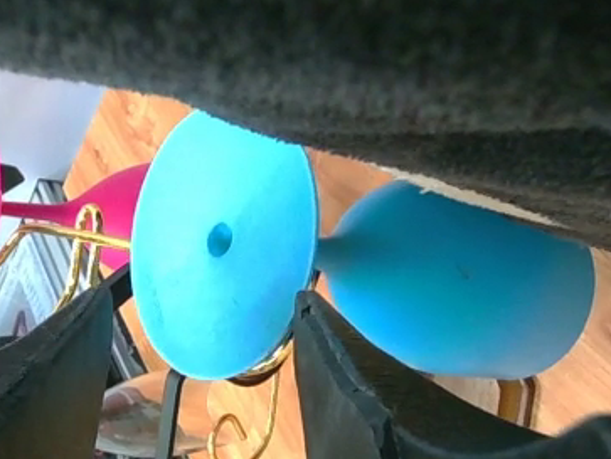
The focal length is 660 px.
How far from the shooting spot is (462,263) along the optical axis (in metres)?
0.22

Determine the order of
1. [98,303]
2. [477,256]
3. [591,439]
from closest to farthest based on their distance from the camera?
[591,439] → [98,303] → [477,256]

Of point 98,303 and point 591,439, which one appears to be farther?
point 98,303

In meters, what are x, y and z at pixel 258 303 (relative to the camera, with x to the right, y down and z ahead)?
(-0.012, 0.019, 0.166)

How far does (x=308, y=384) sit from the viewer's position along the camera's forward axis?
124 mm

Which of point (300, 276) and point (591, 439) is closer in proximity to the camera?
point (591, 439)

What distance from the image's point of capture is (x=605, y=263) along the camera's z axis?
361 mm

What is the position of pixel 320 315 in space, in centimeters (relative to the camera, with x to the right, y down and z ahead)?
(0.3, 1.6, 12.6)

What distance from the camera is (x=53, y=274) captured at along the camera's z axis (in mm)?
808

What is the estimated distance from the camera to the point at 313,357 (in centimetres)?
11.6

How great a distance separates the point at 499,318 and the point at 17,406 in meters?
0.18

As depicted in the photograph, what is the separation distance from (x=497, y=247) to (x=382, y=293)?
41 mm

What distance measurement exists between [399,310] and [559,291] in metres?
0.06

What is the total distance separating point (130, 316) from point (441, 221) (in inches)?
20.48

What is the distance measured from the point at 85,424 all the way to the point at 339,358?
5.1 cm

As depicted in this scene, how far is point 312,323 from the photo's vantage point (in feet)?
0.41

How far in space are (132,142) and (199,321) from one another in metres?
0.56

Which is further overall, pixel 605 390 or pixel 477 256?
pixel 605 390

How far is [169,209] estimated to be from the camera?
191 millimetres

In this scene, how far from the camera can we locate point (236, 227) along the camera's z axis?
0.18 meters

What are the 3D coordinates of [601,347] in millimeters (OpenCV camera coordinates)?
(154, 62, 363)

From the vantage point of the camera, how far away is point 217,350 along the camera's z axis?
0.17 m

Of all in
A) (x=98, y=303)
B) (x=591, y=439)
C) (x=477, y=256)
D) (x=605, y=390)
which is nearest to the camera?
(x=591, y=439)
